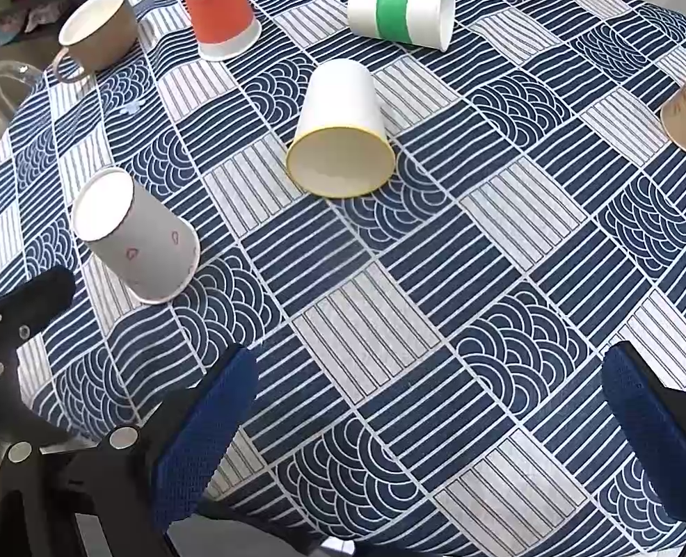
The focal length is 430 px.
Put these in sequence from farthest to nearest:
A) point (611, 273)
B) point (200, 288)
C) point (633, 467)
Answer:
point (200, 288) > point (611, 273) > point (633, 467)

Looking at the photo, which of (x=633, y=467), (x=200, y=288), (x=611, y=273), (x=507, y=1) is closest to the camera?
(x=633, y=467)

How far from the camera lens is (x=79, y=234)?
0.794 feet

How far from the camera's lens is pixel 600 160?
301 mm

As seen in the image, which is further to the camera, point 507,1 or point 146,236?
point 507,1

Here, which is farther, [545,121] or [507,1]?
[507,1]

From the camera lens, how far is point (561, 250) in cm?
28.5

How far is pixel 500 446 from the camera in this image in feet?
0.819

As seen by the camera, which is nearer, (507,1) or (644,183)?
(644,183)

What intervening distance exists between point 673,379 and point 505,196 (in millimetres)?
195

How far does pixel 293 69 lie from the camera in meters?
0.378

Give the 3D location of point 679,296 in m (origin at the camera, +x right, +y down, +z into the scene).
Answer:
(0.256, 0.022, 0.255)

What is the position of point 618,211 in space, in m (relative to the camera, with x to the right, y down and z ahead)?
(0.217, -0.050, 0.286)

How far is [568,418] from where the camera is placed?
24.8cm

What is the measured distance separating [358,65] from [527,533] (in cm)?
36.2

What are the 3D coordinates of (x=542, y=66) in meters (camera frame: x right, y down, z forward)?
(0.185, -0.202, 0.338)

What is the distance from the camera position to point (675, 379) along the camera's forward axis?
23.7cm

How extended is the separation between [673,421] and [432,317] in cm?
22.2

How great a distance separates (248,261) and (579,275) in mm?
247

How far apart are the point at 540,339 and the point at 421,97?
0.228m

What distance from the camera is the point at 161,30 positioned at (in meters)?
0.432

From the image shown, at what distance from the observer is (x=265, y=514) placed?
25.9 centimetres

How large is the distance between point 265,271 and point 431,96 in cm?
20.6
